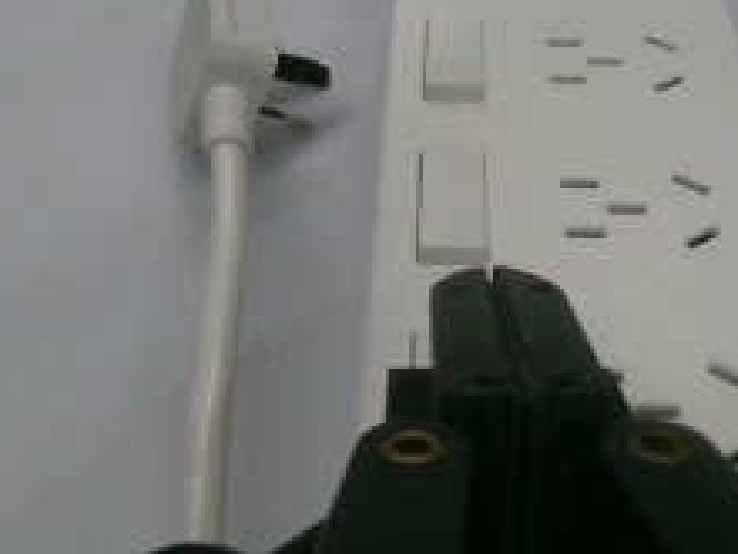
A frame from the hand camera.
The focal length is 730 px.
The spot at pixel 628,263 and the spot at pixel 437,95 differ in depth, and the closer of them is the spot at pixel 628,263.
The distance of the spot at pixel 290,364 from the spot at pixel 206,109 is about sixty millimetres.
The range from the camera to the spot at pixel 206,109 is one hundred sixty-five millimetres.
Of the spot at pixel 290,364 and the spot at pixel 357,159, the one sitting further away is the spot at pixel 357,159.
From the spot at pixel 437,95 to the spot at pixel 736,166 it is sixty-six millimetres.
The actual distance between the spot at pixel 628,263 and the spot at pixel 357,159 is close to seventy-nine millimetres.
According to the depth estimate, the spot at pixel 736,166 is one hundred fifty millimetres from the camera.
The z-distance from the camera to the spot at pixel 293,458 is one hundred forty-seven millimetres.
